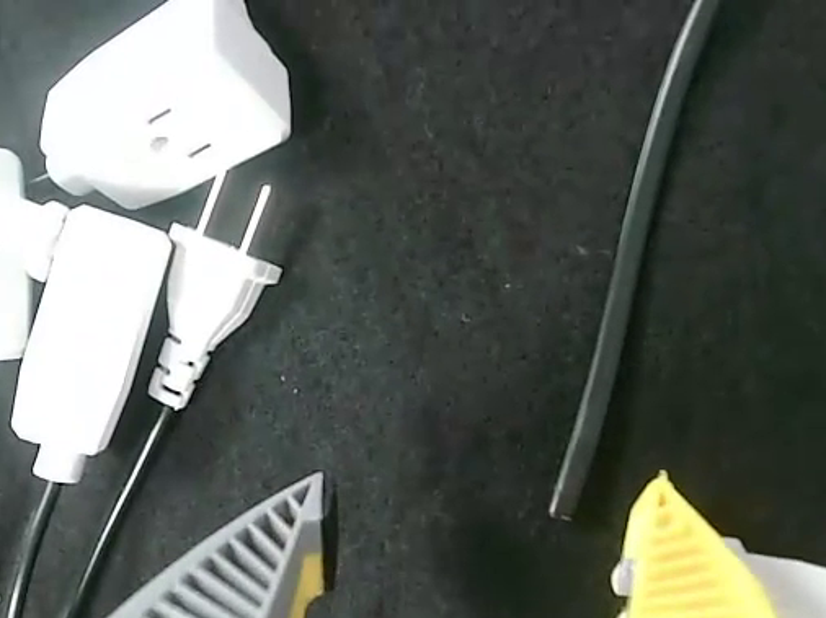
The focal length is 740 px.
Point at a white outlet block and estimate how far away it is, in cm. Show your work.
Pixel: (165, 101)
Edge pixels: (45, 163), (269, 49)
Span in the image = sqrt((269 - 45)^2 + (163 - 49)^2) = 251 px
Physical span ≈ 5.7 cm
Distance = focal length * physical span / span in the image = 740 * 5.7 / 251 = 16.8 cm
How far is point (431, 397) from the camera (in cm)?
15.2
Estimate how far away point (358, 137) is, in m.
0.166
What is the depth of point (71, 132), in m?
0.164
